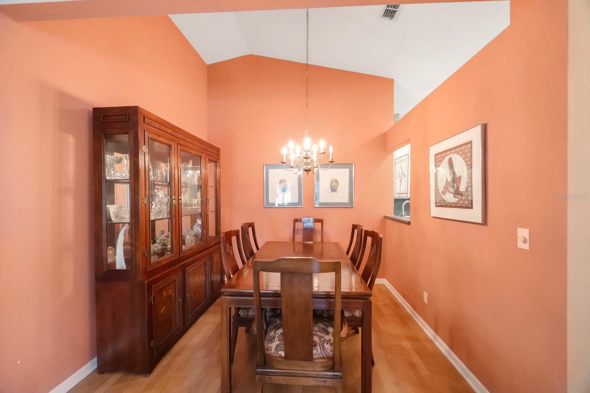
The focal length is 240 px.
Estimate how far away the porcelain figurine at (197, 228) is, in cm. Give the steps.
Endpoints: (199, 216), (199, 241)
Physical size: about 28.8 cm
Size in the image = 241 - 216 = 25 px
Distance = focal length * physical size / size in the image = 240 * 28.8 / 25 = 276.5 cm
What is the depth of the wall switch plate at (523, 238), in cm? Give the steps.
Endpoints: (523, 228), (523, 249)
Physical size: about 11.8 cm
Size in the image = 249 - 228 = 21 px
Distance = focal length * physical size / size in the image = 240 * 11.8 / 21 = 134.9 cm
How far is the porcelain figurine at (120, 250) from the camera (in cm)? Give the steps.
Endpoints: (123, 226), (121, 269)
Physical size: about 33.9 cm
Size in the image = sqrt((123 - 121)^2 + (269 - 226)^2) = 43 px
Distance = focal length * physical size / size in the image = 240 * 33.9 / 43 = 189.2 cm
